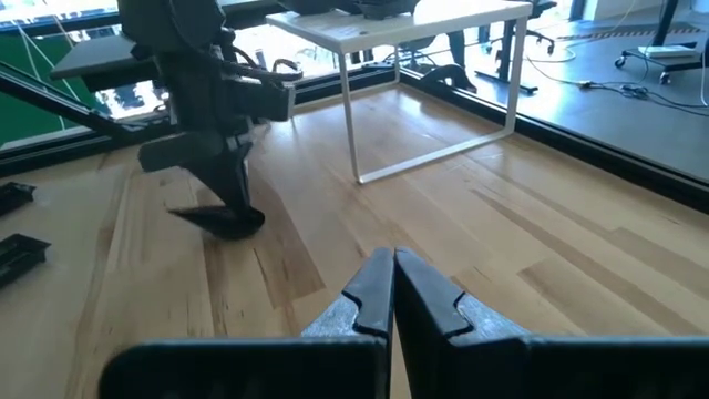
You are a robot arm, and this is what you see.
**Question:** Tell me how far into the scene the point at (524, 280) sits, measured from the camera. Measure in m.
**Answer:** Maybe 0.272 m.

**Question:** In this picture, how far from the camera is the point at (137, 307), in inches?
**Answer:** About 11.4 in from the camera.

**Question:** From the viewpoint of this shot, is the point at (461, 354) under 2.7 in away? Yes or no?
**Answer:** yes

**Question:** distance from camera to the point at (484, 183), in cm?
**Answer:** 38.7 cm from the camera.

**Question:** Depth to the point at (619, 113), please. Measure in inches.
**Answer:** Roughly 96.3 in.

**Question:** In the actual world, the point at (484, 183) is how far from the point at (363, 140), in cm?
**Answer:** That's roughly 19.3 cm.

